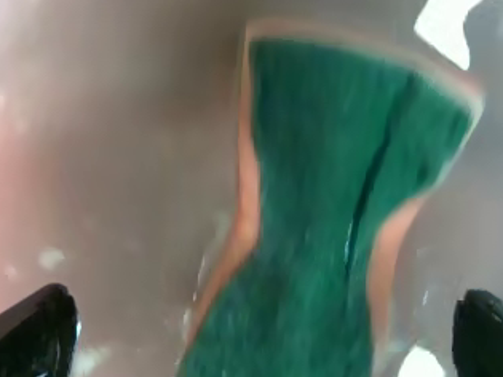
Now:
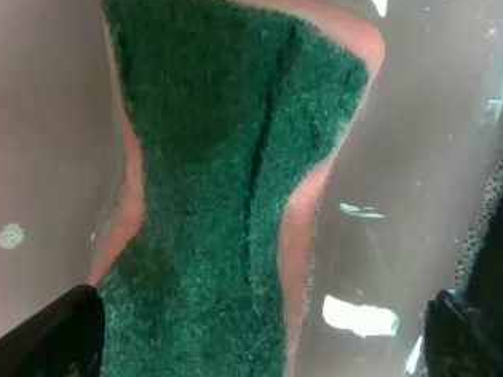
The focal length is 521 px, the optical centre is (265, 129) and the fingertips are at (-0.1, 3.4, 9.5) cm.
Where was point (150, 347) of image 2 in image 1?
[261, 352]
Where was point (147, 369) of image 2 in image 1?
[256, 374]
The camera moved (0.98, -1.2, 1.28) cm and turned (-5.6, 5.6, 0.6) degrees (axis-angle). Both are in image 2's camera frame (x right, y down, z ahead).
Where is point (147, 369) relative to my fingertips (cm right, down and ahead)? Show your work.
Same point in image 1: (256, 374)
Lens distortion: small
Without the rotation = (256, 374) rotated by (5.6, -5.6, -0.6) degrees = (208, 316)
Disparity in x = 208 − 147 = 61 px
Pixels from centre = 208 − 265 = -57 px
Depth = (focal length × move right − pixels from centre × move ahead) / disparity = (521 × 0.98 − (-57) × 1.28) / 61 = (510.58 − (-72.96)) / 61 = 583.54 / 61 = 9.6 cm
Right of the camera = (x − centre x) × depth / focal length = (147 − 265) × 9.6 / 521 = -2.2 cm
Down from the camera = (y − centre y) × depth / focal length = (369 − 129) × 9.6 / 521 = 4.4 cm
Offset = (right, down, depth) − fingertips = (-2.2, 4.4, 9.6) − (-0.1, 3.4, 9.5) = (-2.1, 1.0, 0.1) cm
Between the fingers? maybe
